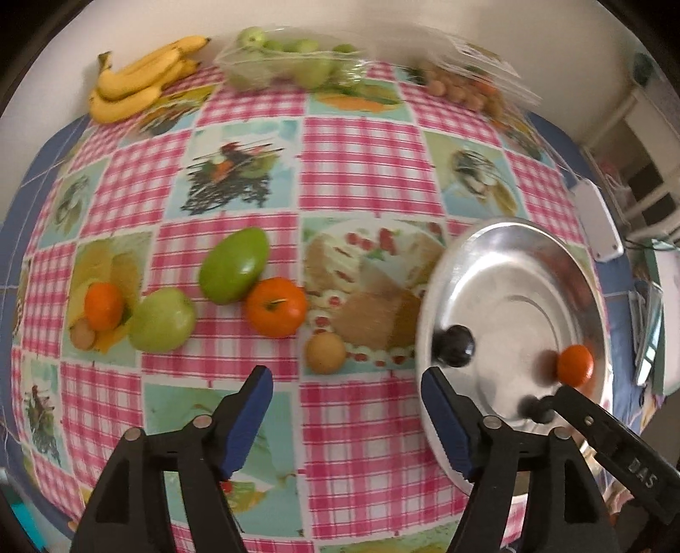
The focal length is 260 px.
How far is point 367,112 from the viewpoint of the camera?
0.755 ft

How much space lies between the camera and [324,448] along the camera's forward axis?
150mm

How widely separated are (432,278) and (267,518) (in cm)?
19.8

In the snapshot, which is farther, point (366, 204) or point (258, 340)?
point (366, 204)

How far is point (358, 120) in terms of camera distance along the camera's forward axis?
225mm

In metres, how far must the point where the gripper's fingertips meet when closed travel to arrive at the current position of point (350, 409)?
0.046

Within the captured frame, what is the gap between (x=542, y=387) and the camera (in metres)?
0.177

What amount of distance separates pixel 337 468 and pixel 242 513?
0.080m

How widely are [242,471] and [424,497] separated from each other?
131 millimetres

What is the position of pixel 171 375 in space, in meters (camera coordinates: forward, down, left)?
(0.148, 0.053, 0.121)

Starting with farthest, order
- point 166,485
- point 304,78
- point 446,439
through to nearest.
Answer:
point 304,78 → point 166,485 → point 446,439

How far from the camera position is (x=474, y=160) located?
0.233m

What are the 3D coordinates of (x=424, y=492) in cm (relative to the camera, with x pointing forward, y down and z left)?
(14.6, 14.1, -5.9)

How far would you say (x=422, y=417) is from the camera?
13.3 cm

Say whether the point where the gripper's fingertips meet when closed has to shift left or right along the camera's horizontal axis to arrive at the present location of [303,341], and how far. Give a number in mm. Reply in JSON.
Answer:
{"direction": "left", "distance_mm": 27}

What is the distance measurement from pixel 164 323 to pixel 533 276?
0.299 meters

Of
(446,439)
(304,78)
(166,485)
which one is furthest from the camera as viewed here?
(304,78)

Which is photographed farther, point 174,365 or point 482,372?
point 482,372

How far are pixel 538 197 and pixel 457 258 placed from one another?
0.204 m

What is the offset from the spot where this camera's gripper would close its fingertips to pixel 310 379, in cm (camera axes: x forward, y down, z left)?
(3.1, 1.7, 2.2)

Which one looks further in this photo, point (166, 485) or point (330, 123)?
point (330, 123)

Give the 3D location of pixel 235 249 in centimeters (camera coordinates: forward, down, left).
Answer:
(14.6, -3.0, 6.5)

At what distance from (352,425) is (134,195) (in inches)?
11.00

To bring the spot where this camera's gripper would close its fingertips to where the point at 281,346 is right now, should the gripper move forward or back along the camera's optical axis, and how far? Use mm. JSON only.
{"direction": "forward", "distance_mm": 34}

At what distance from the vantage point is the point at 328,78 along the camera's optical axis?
0.220 m

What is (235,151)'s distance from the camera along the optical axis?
7.91 inches

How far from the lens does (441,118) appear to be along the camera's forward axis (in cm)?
24.5
